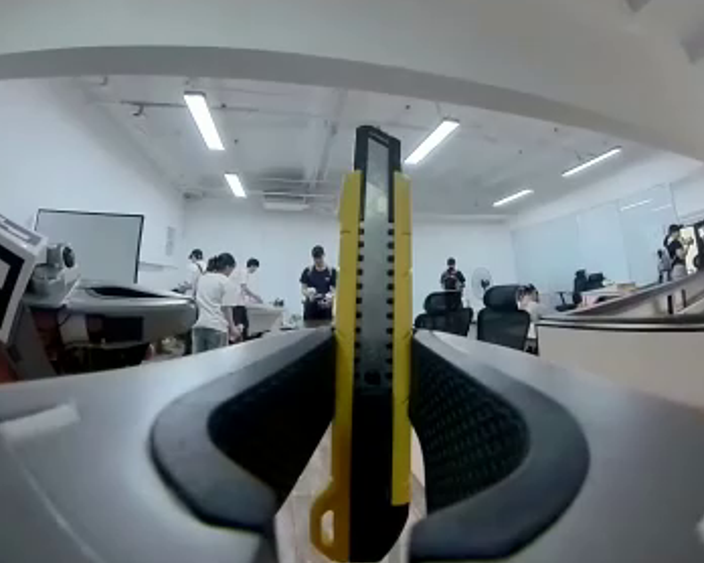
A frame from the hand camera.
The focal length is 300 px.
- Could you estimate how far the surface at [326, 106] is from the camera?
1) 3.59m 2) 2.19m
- 1
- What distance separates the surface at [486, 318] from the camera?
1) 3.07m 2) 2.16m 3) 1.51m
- 2
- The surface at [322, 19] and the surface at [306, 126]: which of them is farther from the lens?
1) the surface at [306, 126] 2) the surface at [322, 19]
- 1
